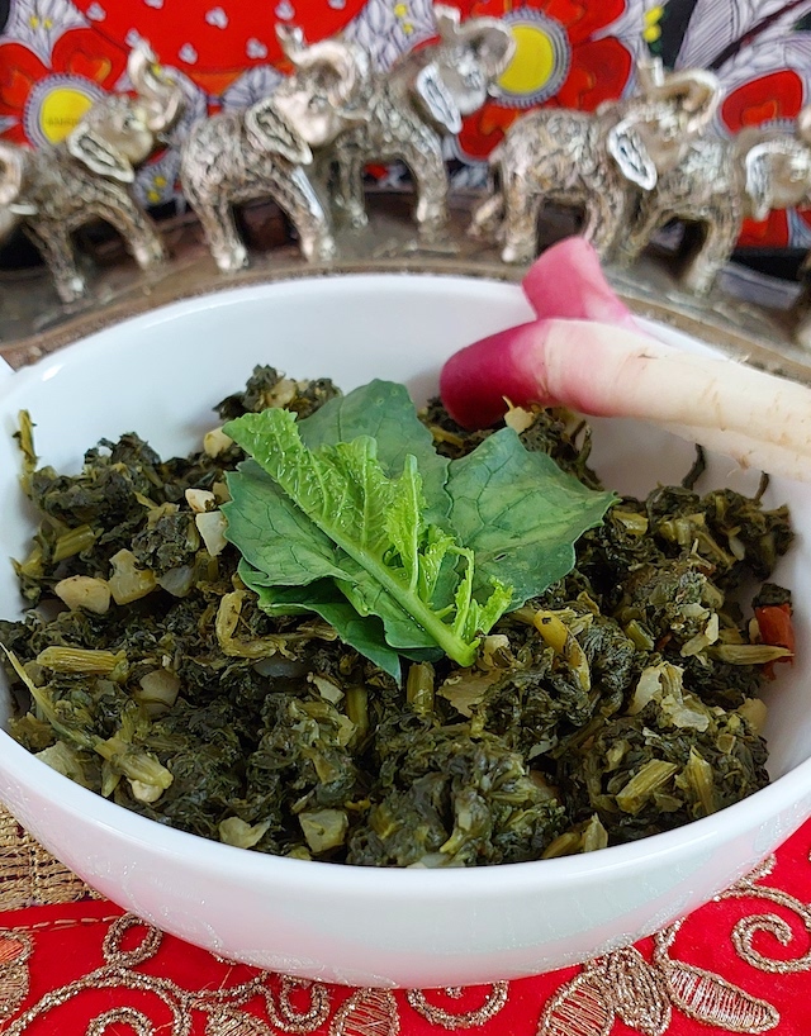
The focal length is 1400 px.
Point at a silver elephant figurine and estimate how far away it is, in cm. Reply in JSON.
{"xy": [592, 160], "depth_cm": 36.0}
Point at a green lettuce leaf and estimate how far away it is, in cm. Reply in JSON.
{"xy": [398, 526], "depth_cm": 23.8}
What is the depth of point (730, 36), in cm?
39.5
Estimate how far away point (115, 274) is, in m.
0.397
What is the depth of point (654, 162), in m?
0.358
